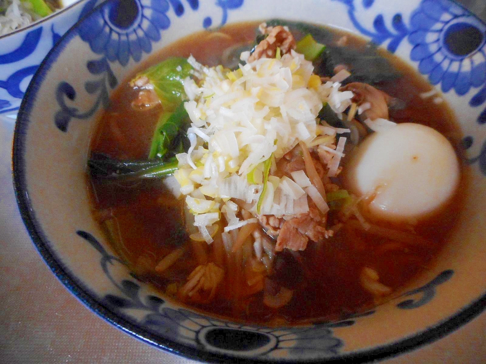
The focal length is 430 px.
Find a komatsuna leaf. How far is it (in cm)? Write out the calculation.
Pixel: (168, 80)
Edges: (167, 111), (169, 58)
Apparent size = sqrt((169 - 167)**2 + (111 - 58)**2) = 53 px
Real size ~ 2.5 cm
Depth = focal length * real size / apparent size = 430 * 2.5 / 53 = 20.3 cm
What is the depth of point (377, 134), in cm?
18.0
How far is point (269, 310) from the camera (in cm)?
14.6
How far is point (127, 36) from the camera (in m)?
0.198
